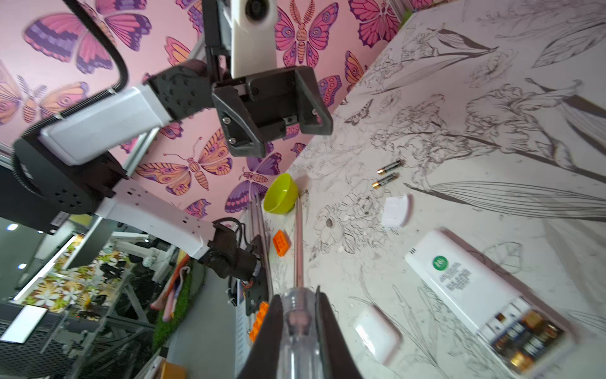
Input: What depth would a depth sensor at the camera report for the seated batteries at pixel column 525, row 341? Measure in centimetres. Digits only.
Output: 17.1
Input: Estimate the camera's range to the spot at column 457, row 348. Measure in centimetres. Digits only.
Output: 20.8
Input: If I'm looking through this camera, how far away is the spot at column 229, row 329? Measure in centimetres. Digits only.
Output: 50.5
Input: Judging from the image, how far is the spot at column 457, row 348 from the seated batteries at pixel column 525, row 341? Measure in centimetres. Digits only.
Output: 5.6
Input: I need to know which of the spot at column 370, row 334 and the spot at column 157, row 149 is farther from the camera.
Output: spot at column 157, row 149
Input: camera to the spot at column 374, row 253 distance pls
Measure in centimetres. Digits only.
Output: 32.6
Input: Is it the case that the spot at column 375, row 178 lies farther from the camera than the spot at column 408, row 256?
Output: yes
